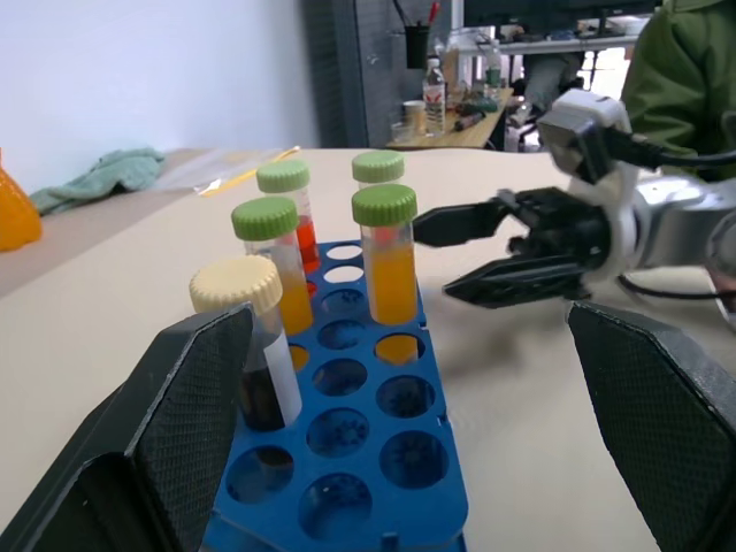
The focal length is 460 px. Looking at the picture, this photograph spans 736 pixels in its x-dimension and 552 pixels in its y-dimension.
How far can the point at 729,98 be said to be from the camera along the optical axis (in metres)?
0.857

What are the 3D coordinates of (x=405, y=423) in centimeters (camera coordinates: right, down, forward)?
(1.6, 6.3, 19.6)

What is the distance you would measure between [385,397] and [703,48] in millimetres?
1037

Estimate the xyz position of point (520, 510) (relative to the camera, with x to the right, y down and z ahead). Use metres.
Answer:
(0.069, 0.105, 0.204)

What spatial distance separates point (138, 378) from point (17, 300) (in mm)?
469

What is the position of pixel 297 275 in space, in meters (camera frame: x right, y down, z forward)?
(-0.039, -0.001, 0.253)

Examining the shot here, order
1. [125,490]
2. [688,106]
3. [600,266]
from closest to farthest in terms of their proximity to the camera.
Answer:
[125,490] → [600,266] → [688,106]

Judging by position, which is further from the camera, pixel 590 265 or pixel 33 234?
pixel 33 234

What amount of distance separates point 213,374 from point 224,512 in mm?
118

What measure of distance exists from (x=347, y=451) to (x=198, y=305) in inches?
3.68

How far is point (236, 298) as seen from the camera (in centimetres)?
16.6

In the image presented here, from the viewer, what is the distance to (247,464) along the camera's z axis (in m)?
0.195

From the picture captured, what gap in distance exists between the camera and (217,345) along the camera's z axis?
8.2 centimetres

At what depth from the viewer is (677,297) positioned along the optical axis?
1.052 ft

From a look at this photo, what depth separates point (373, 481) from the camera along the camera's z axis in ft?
0.571

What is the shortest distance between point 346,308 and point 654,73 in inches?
38.53

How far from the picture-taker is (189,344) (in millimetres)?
72

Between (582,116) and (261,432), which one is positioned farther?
(582,116)

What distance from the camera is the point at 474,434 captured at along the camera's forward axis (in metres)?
0.243

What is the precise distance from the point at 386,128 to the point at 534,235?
1.216 meters

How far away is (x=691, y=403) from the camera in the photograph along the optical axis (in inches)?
2.48

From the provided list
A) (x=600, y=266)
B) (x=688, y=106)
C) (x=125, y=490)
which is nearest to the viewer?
(x=125, y=490)

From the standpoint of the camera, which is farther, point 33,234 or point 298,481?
point 33,234
